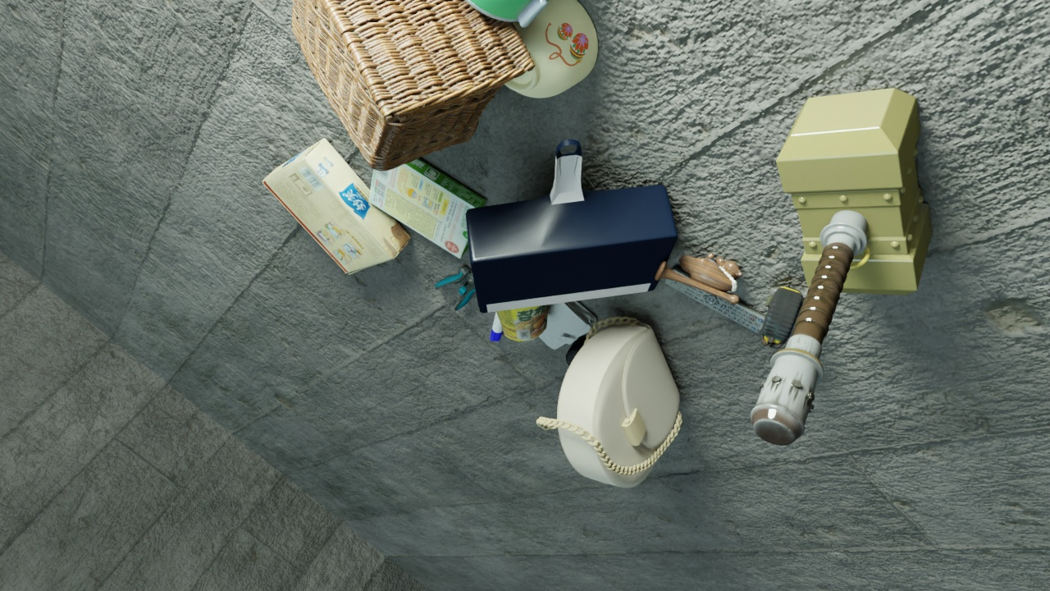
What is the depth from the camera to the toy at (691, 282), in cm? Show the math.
Edges: (657, 271), (738, 297)
Physical size across the line of sight ≈ 10.2 cm
Apparent size = √((738 − 657)² + (297 − 271)²) = 85 px
Focal length ≈ 750 px
Depth = focal length × physical size / apparent size = 750 × 10.2 / 85 = 90.0 cm
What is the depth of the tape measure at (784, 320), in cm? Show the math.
Edges: (791, 287), (770, 345)
Physical size across the line of sight ≈ 7.2 cm
Apparent size = √((791 − 770)² + (345 − 287)²) = 62 px
Depth = focal length × physical size / apparent size = 750 × 7.2 / 62 = 87.1 cm
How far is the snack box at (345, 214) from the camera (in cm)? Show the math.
Edges: (291, 157), (385, 262)
Physical size across the line of sight ≈ 22.5 cm
Apparent size = √((385 − 291)² + (262 − 157)²) = 141 px
Depth = focal length × physical size / apparent size = 750 × 22.5 / 141 = 119.7 cm
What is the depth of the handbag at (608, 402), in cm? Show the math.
Edges: (654, 333), (571, 465)
Physical size across the line of sight ≈ 22.2 cm
Apparent size = √((654 − 571)² + (465 − 333)²) = 156 px
Depth = focal length × physical size / apparent size = 750 × 22.2 / 156 = 106.7 cm
